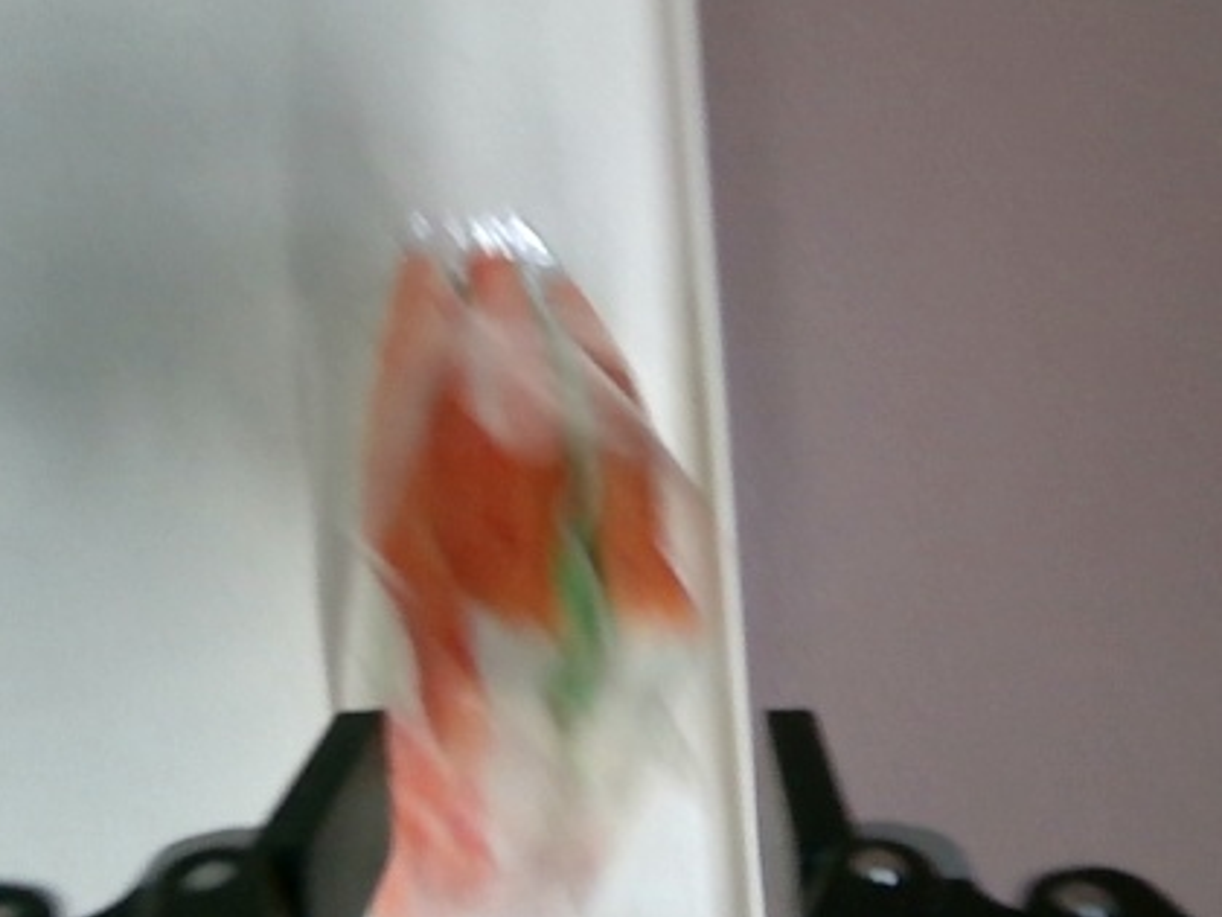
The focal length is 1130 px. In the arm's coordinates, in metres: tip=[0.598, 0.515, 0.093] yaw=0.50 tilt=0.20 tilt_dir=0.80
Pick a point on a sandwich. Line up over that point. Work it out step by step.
Sandwich: at (510, 545)
Going straight down, the gripper lands at: (554, 659)
Offset right in the picture ~ -0.007 m
Offset up in the picture ~ 0.021 m
Picture right, in the arm's axes = (cos(yaw), sin(yaw)) = (cos(0.50), sin(0.50)) = (0.878, 0.479)
Picture up, in the arm's axes = (-sin(yaw), cos(yaw)) = (-0.479, 0.878)
Move = offset right * picture right + offset up * picture up = -0.007 * (0.878, 0.479) + 0.021 * (-0.479, 0.878) = (-0.016, 0.015) m
Goal = tip + move = (0.598, 0.515) + (-0.016, 0.015) = (0.582, 0.530) m
Length of the move = sqrt((-0.016)**2 + 0.015**2) = 0.022 m
Lined up to begin with (within 0.02 m)? 0.022 >= 0.02, so no
